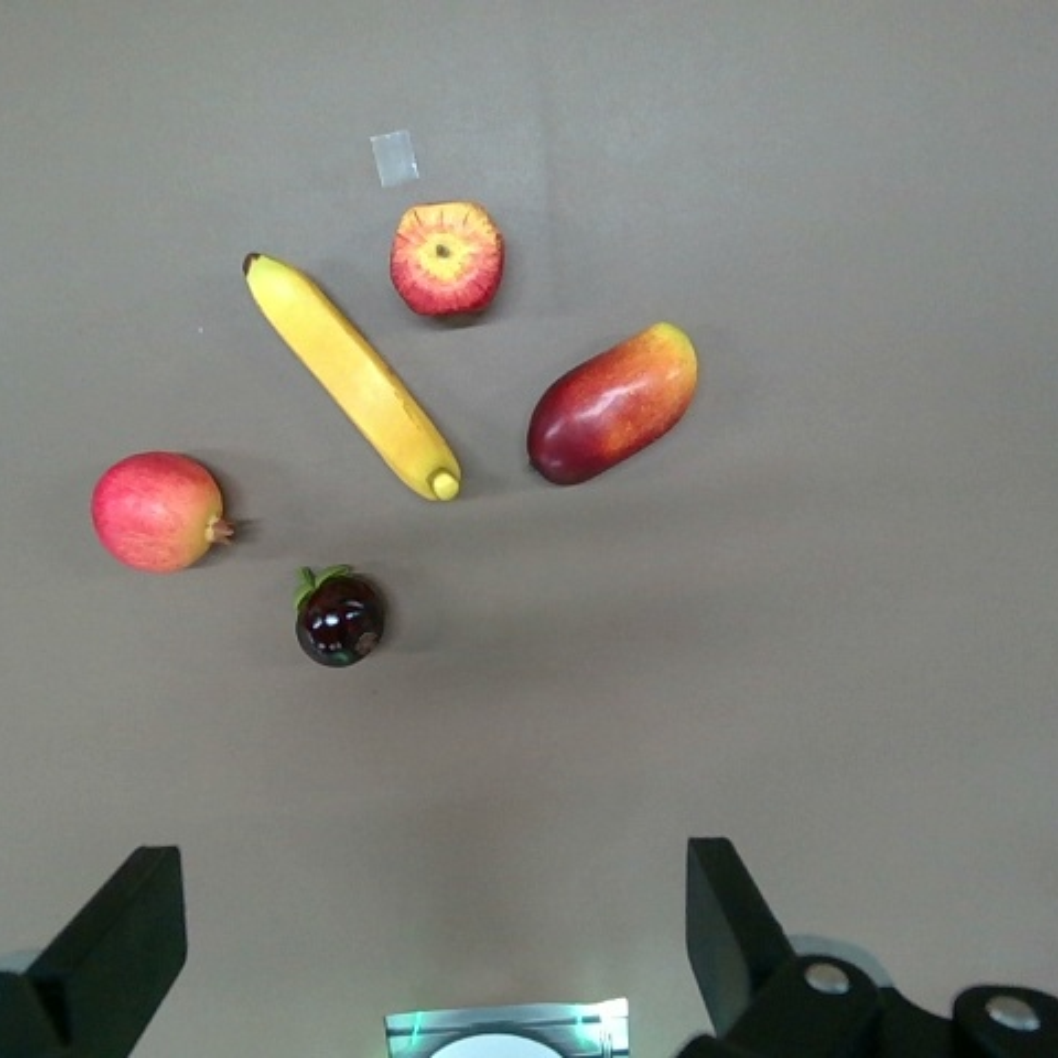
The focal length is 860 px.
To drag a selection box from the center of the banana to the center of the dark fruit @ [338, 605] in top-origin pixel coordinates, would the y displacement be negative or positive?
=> Positive.
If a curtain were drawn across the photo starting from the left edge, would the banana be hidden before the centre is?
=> Yes.
